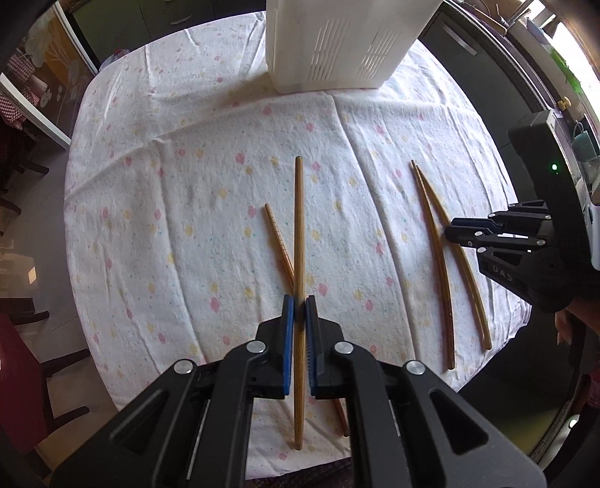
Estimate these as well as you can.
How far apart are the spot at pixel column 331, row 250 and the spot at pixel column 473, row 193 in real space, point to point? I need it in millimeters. 202mm
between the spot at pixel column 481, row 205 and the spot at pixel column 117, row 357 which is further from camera The spot at pixel column 481, row 205
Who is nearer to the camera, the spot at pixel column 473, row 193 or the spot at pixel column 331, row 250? The spot at pixel column 331, row 250
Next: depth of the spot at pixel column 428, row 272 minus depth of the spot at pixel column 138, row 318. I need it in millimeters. 38mm
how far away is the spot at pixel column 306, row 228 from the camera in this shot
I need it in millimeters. 187mm
